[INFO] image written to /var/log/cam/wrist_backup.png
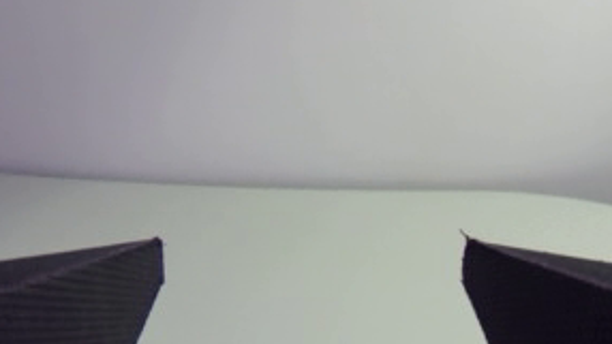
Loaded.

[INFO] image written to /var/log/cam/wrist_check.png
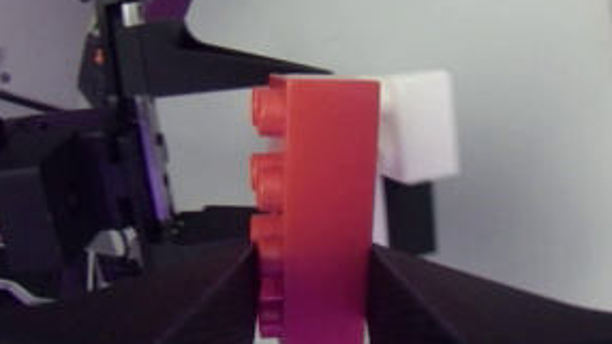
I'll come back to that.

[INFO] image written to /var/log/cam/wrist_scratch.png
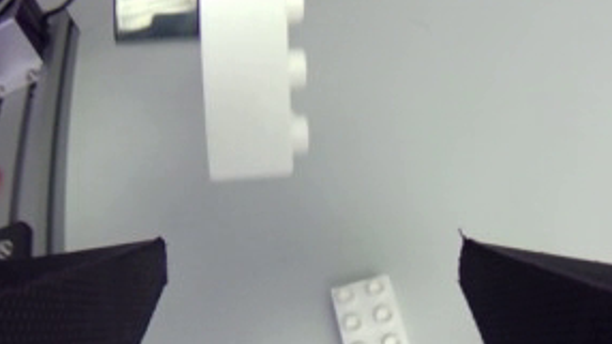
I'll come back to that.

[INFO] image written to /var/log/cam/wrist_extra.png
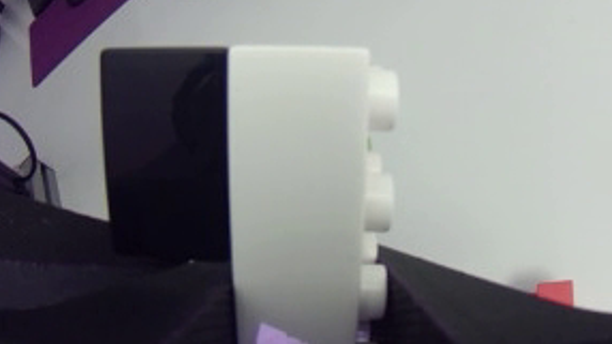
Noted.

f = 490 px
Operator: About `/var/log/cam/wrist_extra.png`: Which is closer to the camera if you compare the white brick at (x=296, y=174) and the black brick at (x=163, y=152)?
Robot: The white brick
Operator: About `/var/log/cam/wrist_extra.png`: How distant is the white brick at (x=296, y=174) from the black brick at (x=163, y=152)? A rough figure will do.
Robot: 42 mm
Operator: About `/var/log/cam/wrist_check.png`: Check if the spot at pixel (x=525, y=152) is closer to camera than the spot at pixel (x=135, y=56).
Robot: Nope
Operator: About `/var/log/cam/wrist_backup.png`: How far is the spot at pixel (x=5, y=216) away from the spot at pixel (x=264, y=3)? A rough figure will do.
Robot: 576 mm
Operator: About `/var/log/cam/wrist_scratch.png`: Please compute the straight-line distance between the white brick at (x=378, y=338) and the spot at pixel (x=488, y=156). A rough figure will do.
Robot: 136 mm
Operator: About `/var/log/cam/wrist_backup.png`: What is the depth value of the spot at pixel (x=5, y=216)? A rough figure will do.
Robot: 735 mm
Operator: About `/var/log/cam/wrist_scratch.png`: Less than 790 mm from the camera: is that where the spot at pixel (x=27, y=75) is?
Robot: Yep
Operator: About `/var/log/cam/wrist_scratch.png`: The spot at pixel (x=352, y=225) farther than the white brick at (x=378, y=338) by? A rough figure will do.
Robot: 47 mm
